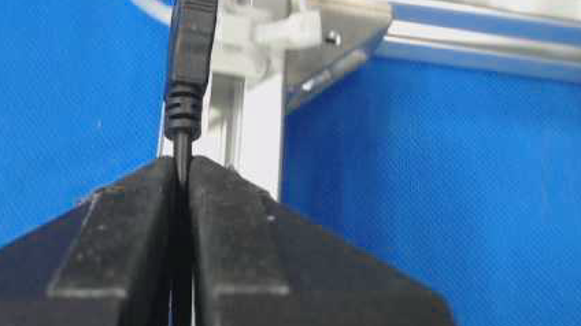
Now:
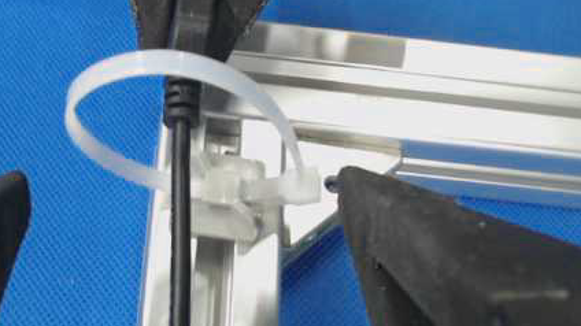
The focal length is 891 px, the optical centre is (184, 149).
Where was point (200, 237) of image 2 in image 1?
[215, 74]
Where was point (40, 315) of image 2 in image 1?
[71, 150]
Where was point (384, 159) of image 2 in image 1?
[375, 20]
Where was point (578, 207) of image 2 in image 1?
[544, 77]
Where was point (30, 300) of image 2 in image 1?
[62, 137]
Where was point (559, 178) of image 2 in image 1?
[527, 46]
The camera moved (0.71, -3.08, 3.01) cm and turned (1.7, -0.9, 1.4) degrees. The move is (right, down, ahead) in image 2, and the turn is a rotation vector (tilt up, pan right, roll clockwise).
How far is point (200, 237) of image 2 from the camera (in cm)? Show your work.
Match in image 1: (215, 74)
Lens distortion: small
Corrected for the turn = (215, 74) rotated by (-1.7, 0.9, -1.4) degrees = (227, 100)
Shift in y = 100 - 237 = -137 px
Pixels from centre = 100 - 149 = -49 px
Depth = (focal length * move down - pixels from centre * move ahead) / shift = (891 * (-3.08) - (-49) * 3.01) / (-137) = (-2744.28 - (-147.49)) / (-137) = -2596.79 / (-137) = 19.0 cm
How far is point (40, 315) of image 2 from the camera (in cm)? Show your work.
Match in image 1: (71, 150)
Lens distortion: small
Corrected for the turn = (71, 150) rotated by (-1.7, 0.9, -1.4) degrees = (86, 179)
Shift in y = 179 - 315 = -136 px
Pixels from centre = 179 - 149 = 30 px
Depth = (focal length * move down - pixels from centre * move ahead) / shift = (891 * (-3.08) - 30 * 3.01) / (-136) = (-2744.28 - 90.3) / (-136) = -2834.58 / (-136) = 20.8 cm
